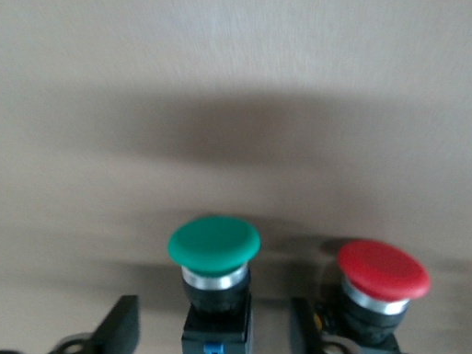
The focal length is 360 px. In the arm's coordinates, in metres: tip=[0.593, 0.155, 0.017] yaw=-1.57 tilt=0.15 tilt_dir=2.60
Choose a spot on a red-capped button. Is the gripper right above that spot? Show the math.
Red-capped button: at (379, 269)
Where the gripper would land: (216, 313)
Offset right in the picture ≈ 0.071 m
Offset up in the picture ≈ 0.024 m
Picture right, in the arm's axes = (cos(yaw), sin(yaw)) = (cos(-1.57), sin(-1.57)) = (0.001, -1.000)
Picture up, in the arm's axes = (-sin(yaw), cos(yaw)) = (1.000, 0.001)
Move = offset right × picture right + offset up × picture up = 0.071 × (0.001, -1.000) + 0.024 × (1.000, 0.001) = (0.024, -0.071) m
Goal = tip + move = (0.593, 0.155) + (0.024, -0.071) = (0.617, 0.084) m
Length of the move = √(0.024² + (-0.071)²) = 0.075 m
Lined up (within 0.02 m)? 0.075 ≥ 0.02, so no
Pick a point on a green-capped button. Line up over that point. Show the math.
Green-capped button: at (212, 246)
Where the gripper would land: (216, 313)
Offset right in the picture ≈ 0.000 m
Offset up in the picture ≈ 0.037 m
Picture right, in the arm's axes = (cos(yaw), sin(yaw)) = (cos(-1.57), sin(-1.57)) = (0.001, -1.000)
Picture up, in the arm's axes = (-sin(yaw), cos(yaw)) = (1.000, 0.001)
Move = offset right × picture right + offset up × picture up = 0.000 × (0.001, -1.000) + 0.037 × (1.000, 0.001) = (0.037, 0.000) m
Goal = tip + move = (0.593, 0.155) + (0.037, 0.000) = (0.630, 0.155) m
Length of the move = √(0.037² + 0.000²) = 0.037 m
Lined up already (within 0.02 m)? 0.037 ≥ 0.02, so no
